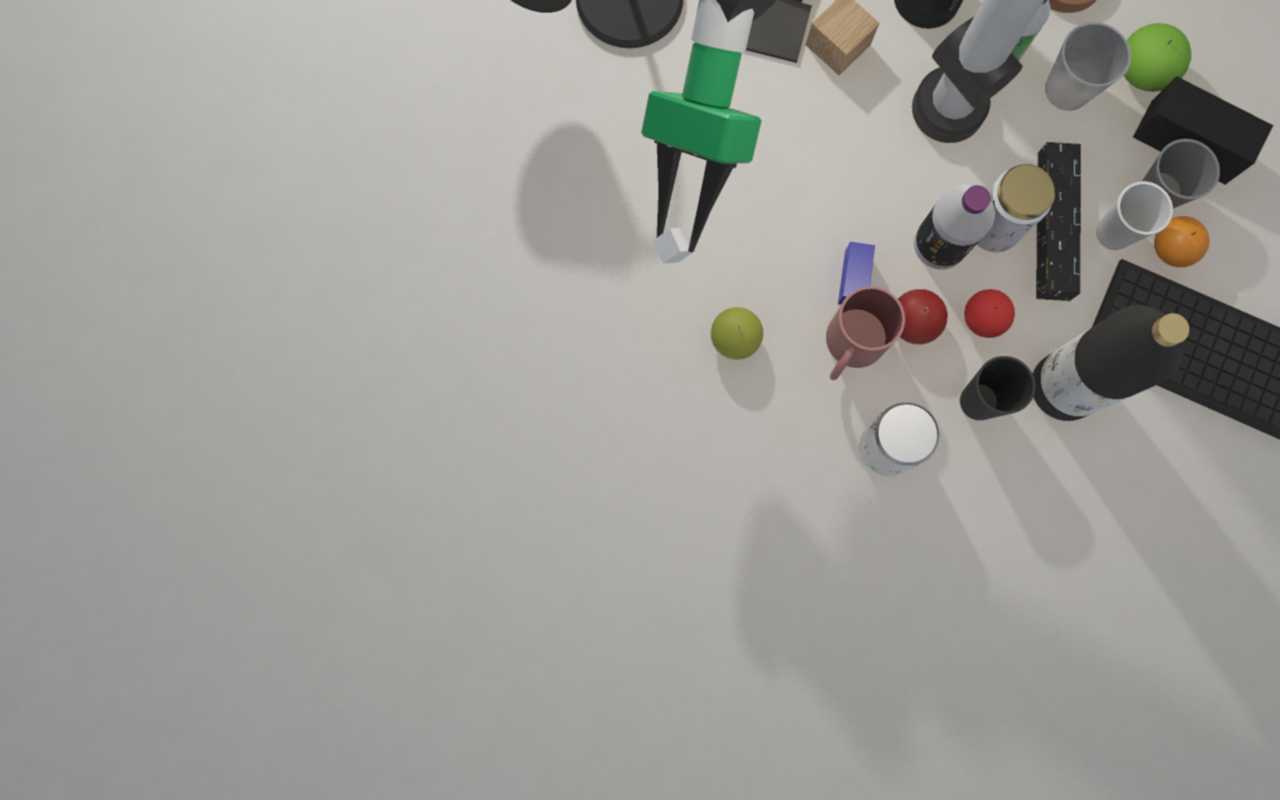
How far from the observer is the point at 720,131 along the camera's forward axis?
1198 mm

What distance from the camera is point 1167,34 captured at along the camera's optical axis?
59.81 inches

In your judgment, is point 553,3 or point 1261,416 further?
point 1261,416

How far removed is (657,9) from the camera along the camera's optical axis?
1.587 meters

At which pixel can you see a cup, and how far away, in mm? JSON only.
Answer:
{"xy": [1089, 62], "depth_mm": 1561}

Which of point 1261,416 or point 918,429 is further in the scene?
point 1261,416

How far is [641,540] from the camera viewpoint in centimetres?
148.6

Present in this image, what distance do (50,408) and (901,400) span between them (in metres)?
1.051

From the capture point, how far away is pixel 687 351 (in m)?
1.527

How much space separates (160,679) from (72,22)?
85.5 cm

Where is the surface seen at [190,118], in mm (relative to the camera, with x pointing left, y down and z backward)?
(579, -362, -1579)

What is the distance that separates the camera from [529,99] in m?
1.584

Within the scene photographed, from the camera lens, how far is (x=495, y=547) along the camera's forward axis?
148.5cm

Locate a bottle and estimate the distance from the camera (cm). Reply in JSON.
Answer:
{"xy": [1110, 362], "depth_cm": 128.2}

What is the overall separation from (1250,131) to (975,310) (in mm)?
402

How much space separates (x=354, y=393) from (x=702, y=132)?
0.575 metres

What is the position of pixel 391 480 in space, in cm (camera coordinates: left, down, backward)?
(30.4, 9.8, -149.9)

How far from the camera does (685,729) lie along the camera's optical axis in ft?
4.750
